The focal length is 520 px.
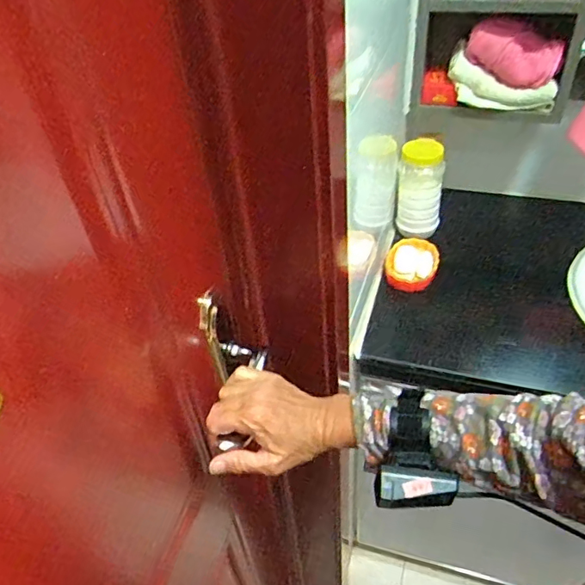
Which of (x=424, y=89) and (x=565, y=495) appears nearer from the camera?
(x=565, y=495)

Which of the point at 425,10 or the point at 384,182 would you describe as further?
the point at 384,182

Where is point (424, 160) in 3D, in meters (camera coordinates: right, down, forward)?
(0.239, -0.239, 0.945)

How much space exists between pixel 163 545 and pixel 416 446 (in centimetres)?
112.3

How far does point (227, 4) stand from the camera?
1.179 ft

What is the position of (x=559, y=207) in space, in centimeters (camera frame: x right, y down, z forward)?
(57.4, -18.2, 112.0)

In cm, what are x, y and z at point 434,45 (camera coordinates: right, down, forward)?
(27.1, -47.0, 99.1)

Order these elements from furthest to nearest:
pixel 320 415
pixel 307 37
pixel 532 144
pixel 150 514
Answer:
pixel 150 514 > pixel 532 144 > pixel 320 415 > pixel 307 37

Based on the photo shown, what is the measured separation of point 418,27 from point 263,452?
0.79 metres

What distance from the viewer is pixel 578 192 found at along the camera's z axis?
1.07m

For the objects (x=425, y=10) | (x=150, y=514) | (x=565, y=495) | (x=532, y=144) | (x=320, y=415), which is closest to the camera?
(x=565, y=495)

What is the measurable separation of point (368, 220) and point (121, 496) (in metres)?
0.92

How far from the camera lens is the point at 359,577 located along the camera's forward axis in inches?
52.35

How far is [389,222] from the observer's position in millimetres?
1065

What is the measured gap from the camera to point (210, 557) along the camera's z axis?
139.9 centimetres

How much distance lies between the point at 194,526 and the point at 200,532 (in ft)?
0.09

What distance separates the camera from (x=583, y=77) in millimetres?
846

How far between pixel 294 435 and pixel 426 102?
0.69 meters

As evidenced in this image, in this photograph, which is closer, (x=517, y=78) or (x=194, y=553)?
(x=517, y=78)

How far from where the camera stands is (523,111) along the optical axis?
35.54 inches

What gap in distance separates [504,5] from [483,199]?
39.4 centimetres

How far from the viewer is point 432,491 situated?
45.3 centimetres

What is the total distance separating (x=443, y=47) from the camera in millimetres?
1003
